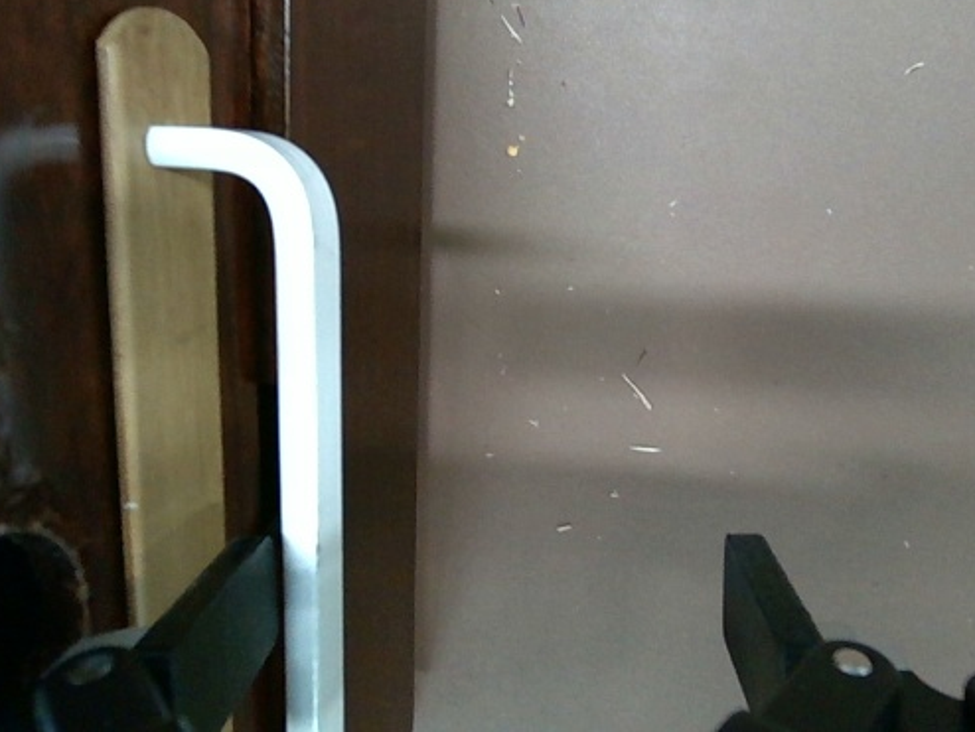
<question>How far across, left or right, is the handle seen at (x=304, y=377) from the jaws? Measure in centimetres.</question>
<answer>3.2 centimetres left</answer>
<question>depth from camera for the handle seen at (x=304, y=377)
Measure in centimetres.</question>
<answer>13.5 centimetres</answer>
<question>Which vertical way does the arm shift, in its camera's picture, to aim straight at the handle seen at (x=304, y=377)?</question>
<answer>up</answer>
